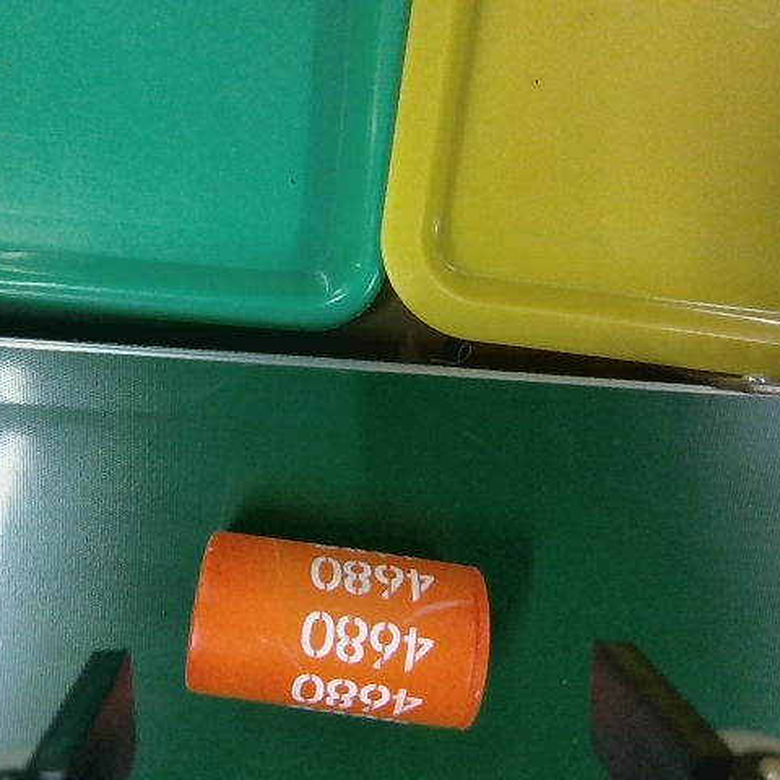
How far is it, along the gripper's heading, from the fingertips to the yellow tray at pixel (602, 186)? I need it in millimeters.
Something like 143 millimeters.
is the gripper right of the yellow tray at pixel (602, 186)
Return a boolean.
false
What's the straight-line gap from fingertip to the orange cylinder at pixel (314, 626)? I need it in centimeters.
Approximately 4.4 centimeters.
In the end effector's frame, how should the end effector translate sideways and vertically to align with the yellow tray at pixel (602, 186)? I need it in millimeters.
It's 103 millimeters to the right and 121 millimeters up in the gripper's frame.
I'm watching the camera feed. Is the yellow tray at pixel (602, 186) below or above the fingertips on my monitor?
In the photo, the yellow tray at pixel (602, 186) is above the fingertips.
